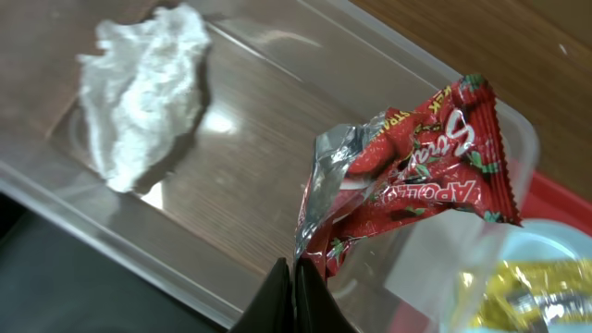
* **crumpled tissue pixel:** (148,92)
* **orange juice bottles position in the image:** Orange juice bottles not visible.
